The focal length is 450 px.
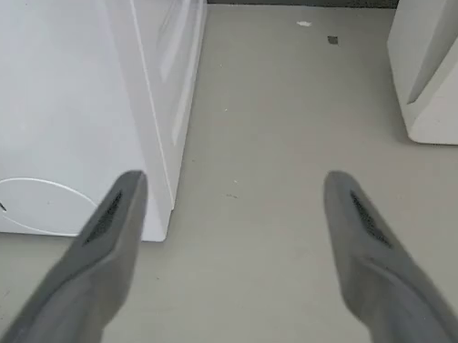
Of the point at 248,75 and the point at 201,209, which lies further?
the point at 248,75

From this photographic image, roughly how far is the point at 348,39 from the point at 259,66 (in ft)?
0.55

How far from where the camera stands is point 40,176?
1.327 ft

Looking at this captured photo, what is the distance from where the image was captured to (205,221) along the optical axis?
543mm

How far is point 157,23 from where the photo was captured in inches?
15.44

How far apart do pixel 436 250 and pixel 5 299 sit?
19.02 inches

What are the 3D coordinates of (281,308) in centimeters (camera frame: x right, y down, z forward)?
(5.5, 14.5, 48.0)

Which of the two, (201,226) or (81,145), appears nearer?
(81,145)

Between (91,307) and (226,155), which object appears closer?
(91,307)

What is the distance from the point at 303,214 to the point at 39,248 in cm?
31.3

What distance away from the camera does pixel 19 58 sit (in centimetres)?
29.3

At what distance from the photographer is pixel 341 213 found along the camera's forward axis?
0.10 meters

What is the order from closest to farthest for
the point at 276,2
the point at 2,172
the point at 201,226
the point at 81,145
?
the point at 81,145 → the point at 2,172 → the point at 201,226 → the point at 276,2

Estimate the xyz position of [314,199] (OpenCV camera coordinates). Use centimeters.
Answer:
(10.7, 3.5, 56.2)

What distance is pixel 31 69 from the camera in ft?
0.99

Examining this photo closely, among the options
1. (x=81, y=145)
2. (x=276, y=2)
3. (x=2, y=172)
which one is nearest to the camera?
(x=81, y=145)

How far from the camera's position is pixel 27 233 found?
1.649ft

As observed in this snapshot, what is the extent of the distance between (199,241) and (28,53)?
0.990 feet

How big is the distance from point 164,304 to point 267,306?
110 mm

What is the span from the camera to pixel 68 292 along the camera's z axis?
0.254 ft

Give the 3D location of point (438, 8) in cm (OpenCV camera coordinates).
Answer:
(22.9, -17.7, 48.1)

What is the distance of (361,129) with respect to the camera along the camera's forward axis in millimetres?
631

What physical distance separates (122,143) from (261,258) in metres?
0.23
